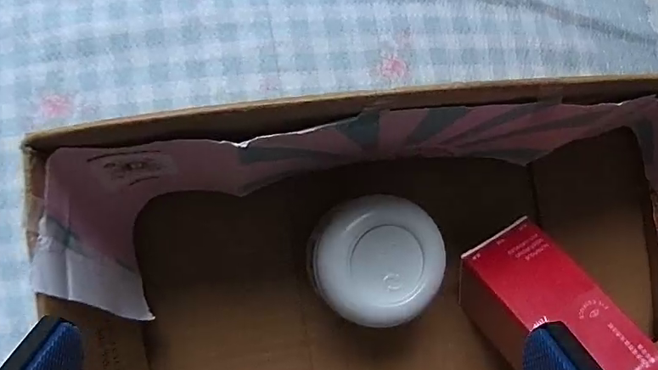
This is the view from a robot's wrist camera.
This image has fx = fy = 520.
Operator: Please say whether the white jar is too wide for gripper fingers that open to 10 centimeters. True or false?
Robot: False.
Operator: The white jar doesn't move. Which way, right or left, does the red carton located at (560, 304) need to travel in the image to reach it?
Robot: left
